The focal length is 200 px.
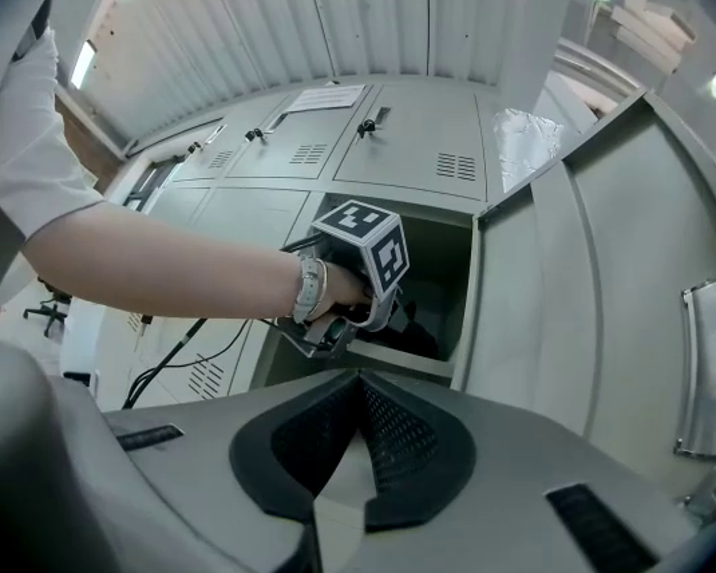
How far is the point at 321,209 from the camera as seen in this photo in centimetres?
31.4

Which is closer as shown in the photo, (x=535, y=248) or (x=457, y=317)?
(x=535, y=248)

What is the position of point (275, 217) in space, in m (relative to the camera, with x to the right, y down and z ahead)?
(-0.142, -0.115, 0.318)

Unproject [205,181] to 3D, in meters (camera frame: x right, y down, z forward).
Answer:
(-0.391, -0.258, 0.401)

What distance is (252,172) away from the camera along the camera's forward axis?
1.216 ft

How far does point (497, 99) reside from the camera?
823 millimetres

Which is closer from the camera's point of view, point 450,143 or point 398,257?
point 398,257

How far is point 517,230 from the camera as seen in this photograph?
18.9 centimetres

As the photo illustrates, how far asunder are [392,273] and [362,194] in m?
0.170

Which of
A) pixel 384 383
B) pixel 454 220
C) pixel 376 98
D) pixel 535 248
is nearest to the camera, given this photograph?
pixel 384 383

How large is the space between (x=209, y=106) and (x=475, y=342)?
2962 mm

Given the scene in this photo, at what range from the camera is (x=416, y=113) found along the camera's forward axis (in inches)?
13.77

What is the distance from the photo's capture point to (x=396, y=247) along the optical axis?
0.195 m

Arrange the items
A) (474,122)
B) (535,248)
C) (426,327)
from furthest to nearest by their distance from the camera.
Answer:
(426,327) → (474,122) → (535,248)

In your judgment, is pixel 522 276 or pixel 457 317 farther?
pixel 457 317

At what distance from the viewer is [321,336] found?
198mm

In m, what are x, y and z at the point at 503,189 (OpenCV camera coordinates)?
(0.239, -0.154, 0.263)

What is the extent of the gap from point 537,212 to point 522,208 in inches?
1.57

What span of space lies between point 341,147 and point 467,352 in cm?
40.7

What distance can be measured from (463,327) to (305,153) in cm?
42.1

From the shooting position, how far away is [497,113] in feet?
1.419

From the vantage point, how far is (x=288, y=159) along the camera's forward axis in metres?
0.361

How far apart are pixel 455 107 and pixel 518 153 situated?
8.15 inches
